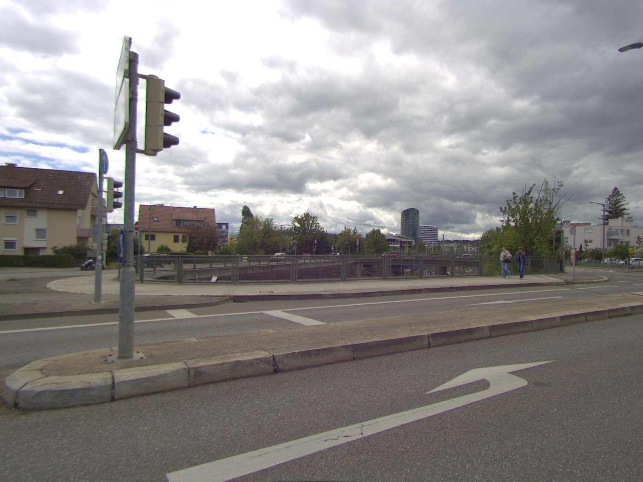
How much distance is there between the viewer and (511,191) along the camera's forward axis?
2850cm

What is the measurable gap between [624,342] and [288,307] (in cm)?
681

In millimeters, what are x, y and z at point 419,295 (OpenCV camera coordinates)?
(3277, 1751, 13290)

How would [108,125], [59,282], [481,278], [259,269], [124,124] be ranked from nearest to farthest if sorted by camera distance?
1. [124,124]
2. [108,125]
3. [59,282]
4. [481,278]
5. [259,269]

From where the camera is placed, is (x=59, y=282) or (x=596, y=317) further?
(x=59, y=282)

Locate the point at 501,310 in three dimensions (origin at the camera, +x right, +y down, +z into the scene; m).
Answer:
(3.55, 1.32, 7.84)

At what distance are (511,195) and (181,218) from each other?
61.6 meters

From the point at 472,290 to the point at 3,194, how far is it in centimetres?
4929

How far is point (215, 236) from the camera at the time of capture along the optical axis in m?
60.9

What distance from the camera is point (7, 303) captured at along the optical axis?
9230 mm

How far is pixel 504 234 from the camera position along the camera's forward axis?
119ft

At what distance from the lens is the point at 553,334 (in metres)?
6.75

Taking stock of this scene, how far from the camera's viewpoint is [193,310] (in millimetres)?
9702

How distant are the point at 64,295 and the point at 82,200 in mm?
39112

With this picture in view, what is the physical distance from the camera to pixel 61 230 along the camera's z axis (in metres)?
44.2

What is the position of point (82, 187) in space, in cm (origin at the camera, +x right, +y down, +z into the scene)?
(-2843, -614, 4689)

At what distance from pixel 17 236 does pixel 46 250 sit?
3064 mm

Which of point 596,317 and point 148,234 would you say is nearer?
point 596,317

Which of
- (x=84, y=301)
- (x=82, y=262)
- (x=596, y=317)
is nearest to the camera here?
(x=596, y=317)

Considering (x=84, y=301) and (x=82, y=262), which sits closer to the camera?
(x=84, y=301)

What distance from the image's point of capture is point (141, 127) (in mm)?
4548

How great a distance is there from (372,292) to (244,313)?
591 cm

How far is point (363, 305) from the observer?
1070cm
